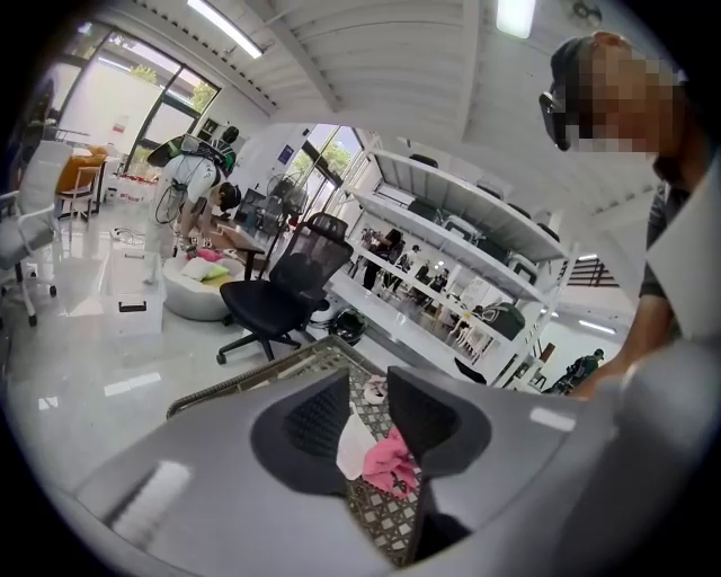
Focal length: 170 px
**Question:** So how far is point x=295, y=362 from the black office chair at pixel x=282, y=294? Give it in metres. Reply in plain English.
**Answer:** The real-world distance between point x=295, y=362 and the black office chair at pixel x=282, y=294 is approximately 0.84 m.

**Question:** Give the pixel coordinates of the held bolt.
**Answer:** I can't spot any held bolt.

